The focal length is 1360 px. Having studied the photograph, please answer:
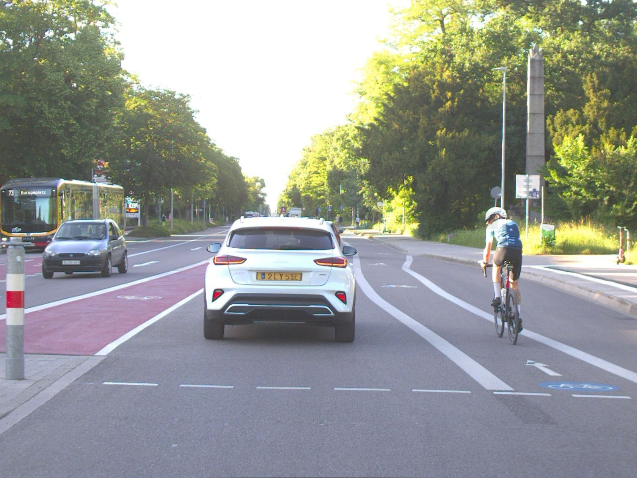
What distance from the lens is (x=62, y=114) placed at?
75.8 m

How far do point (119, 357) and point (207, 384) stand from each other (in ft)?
7.71

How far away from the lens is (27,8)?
257 feet

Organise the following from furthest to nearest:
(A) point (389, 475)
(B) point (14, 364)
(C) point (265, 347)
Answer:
(C) point (265, 347), (B) point (14, 364), (A) point (389, 475)

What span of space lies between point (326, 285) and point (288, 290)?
432 millimetres

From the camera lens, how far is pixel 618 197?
259ft

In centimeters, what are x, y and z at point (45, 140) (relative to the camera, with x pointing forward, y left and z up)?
(7980, 1596, 572)

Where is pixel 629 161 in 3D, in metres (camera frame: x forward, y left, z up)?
(79.22, -18.05, 4.46)

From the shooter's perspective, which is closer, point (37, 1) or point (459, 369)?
point (459, 369)

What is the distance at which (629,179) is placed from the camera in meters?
79.2

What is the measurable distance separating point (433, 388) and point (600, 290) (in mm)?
16253

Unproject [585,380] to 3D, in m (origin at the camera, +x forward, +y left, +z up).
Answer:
(13.21, -2.58, -1.36)

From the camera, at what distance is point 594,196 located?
7943 centimetres

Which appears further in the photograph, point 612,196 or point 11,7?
point 612,196

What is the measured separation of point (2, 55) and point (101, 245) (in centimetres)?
4316

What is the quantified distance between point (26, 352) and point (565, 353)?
20.2ft

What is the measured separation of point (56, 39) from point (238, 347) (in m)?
64.4

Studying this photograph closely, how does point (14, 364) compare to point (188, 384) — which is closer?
point (188, 384)

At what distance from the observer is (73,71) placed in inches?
2993

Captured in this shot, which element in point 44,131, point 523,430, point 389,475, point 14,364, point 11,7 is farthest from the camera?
point 44,131

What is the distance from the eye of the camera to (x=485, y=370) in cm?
1384

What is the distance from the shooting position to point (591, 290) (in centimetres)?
2859

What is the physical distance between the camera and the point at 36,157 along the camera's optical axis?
78242mm
